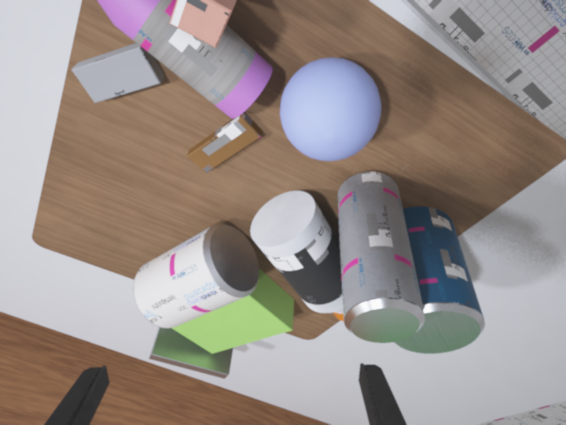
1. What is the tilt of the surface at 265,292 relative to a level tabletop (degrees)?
90
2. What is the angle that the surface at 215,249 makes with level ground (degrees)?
90
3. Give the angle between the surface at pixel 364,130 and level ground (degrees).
38
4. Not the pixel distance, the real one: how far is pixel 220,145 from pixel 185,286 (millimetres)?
133
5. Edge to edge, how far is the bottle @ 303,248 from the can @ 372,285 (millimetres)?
11
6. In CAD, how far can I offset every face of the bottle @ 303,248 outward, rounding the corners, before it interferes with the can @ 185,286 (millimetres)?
24
